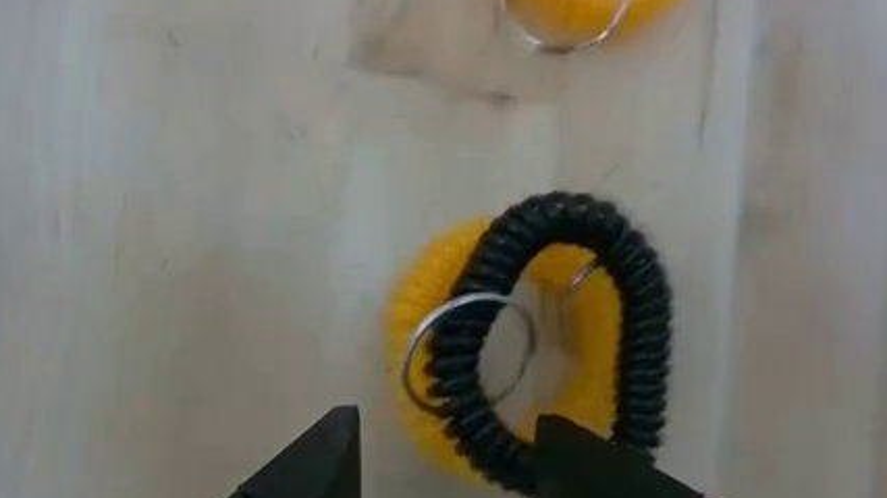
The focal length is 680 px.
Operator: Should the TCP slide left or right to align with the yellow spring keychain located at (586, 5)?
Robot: The yellow spring keychain located at (586, 5)? right.
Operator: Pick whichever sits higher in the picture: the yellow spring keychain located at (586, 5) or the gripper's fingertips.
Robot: The yellow spring keychain located at (586, 5) is higher in the picture.
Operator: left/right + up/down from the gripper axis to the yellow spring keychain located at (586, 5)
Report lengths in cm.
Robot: Move 2.7 cm right and 6.9 cm up.
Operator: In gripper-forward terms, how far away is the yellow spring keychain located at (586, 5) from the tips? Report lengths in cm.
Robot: Roughly 4.8 cm.
